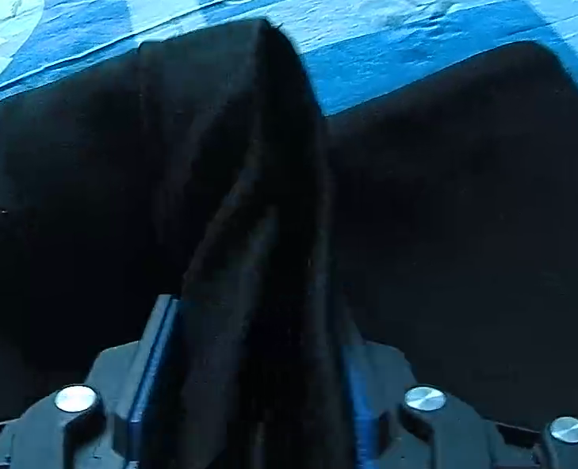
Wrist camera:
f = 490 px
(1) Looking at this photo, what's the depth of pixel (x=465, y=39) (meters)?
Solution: Roughly 0.228 m from the viewpoint.
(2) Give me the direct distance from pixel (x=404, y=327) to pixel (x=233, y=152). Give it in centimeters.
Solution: Straight line: 7.3 cm.
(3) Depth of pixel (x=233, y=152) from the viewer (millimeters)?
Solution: Depth: 125 mm.
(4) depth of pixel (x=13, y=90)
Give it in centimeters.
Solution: Close to 23.3 cm.
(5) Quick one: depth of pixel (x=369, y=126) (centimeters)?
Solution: I'd say 17.2 cm.
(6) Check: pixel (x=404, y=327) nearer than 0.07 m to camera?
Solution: no
